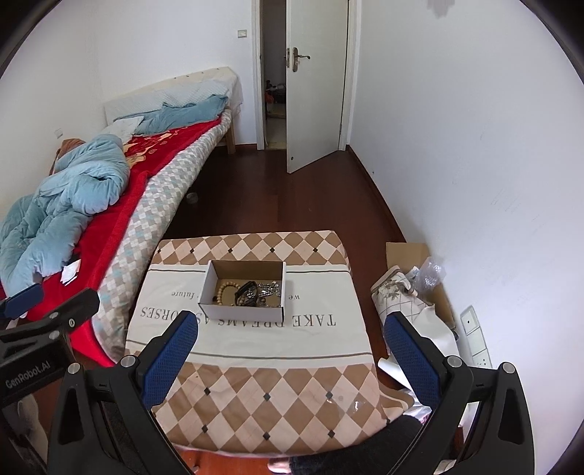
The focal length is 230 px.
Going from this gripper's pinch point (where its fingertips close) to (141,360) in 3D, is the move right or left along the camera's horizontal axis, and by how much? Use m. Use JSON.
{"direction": "left", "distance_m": 0.059}

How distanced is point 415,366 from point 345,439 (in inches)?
15.35

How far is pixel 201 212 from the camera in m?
1.48

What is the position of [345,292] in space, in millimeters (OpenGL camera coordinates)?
(137, -109, -539)

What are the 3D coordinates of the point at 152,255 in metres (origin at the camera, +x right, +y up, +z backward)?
(-0.489, -0.026, -0.690)

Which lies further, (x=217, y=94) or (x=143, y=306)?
(x=217, y=94)

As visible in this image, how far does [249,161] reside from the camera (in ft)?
6.63

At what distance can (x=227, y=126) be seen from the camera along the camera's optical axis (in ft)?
5.26

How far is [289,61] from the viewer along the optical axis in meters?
1.16

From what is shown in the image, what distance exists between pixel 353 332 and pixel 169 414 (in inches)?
17.41

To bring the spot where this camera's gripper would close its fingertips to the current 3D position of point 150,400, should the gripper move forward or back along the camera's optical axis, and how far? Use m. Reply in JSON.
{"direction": "back", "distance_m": 0.072}

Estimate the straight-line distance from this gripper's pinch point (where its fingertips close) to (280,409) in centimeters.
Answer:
35.0

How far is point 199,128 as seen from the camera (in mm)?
1381

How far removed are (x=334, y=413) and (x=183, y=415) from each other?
302 mm

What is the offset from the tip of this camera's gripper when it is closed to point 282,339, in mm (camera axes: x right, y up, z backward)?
(-17, -158, -327)

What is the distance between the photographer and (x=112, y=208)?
0.71 m

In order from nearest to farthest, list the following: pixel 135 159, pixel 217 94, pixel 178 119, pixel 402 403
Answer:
pixel 402 403
pixel 135 159
pixel 178 119
pixel 217 94

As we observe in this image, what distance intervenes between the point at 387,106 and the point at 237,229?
51.25 inches

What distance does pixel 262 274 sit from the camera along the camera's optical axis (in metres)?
0.55

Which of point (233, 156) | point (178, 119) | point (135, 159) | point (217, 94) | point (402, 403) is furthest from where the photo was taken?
point (233, 156)

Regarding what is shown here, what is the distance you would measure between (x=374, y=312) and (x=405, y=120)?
42.19 inches

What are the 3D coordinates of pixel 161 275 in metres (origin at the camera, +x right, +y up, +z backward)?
(-0.367, -0.077, -0.564)

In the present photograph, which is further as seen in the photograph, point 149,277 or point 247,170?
point 247,170

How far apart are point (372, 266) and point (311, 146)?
1.26 metres

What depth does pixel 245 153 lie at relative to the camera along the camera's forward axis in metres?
2.17

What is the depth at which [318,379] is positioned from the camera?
1.295ft
